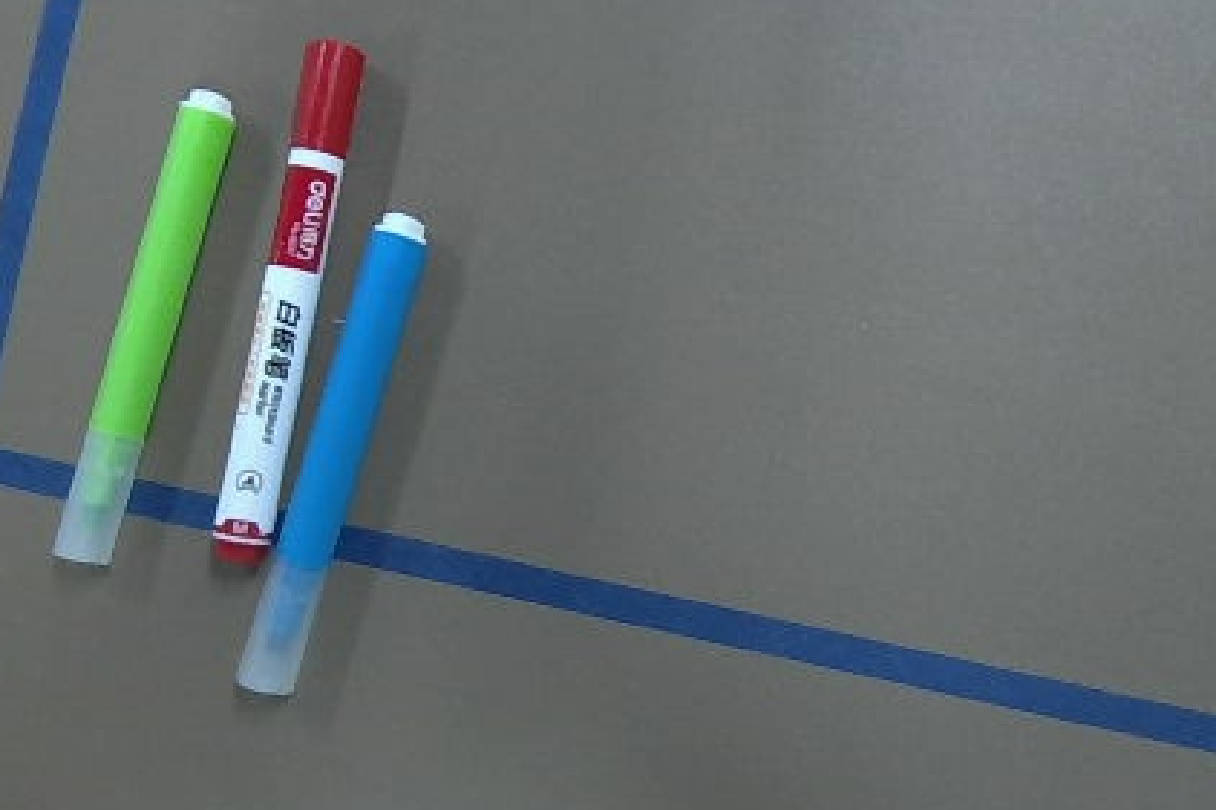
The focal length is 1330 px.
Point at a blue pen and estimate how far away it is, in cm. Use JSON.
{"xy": [396, 246], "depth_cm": 36.0}
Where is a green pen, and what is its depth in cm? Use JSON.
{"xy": [203, 122], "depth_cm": 36.7}
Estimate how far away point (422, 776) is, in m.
0.36
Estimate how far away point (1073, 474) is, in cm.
36.2
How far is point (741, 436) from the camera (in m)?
0.37
